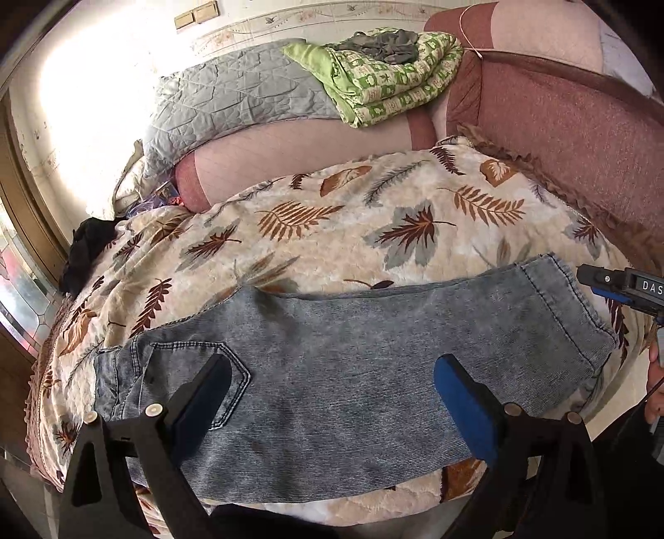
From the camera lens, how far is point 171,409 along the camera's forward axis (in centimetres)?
6.7

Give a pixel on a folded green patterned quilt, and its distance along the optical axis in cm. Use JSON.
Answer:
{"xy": [394, 78], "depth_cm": 45.4}

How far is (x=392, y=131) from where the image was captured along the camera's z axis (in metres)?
0.615

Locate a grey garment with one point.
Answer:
(377,45)

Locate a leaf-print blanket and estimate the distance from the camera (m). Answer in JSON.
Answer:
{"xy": [332, 215], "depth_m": 0.444}

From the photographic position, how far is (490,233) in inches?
13.29

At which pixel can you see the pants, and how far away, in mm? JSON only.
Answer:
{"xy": [332, 372], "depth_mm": 229}

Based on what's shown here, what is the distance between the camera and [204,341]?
0.852ft

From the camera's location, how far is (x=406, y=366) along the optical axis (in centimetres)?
21.9

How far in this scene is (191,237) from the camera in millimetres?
523

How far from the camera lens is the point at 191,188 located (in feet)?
2.058

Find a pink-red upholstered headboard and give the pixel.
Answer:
(572, 137)

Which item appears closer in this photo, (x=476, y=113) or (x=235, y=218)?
(x=235, y=218)

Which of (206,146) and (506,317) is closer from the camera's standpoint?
(506,317)

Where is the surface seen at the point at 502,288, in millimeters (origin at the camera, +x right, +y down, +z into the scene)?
(201, 4, 251)

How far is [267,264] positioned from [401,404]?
28.5 cm

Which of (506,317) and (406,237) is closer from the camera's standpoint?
(506,317)

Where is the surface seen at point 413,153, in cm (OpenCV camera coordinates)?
(23.2, -37.1, 62.5)

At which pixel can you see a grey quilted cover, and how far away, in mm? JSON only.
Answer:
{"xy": [241, 100], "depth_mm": 504}

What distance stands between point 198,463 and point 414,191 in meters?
0.531

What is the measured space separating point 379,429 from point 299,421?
0.070 meters

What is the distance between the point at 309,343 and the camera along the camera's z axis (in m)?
0.258

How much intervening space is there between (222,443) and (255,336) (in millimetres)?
119
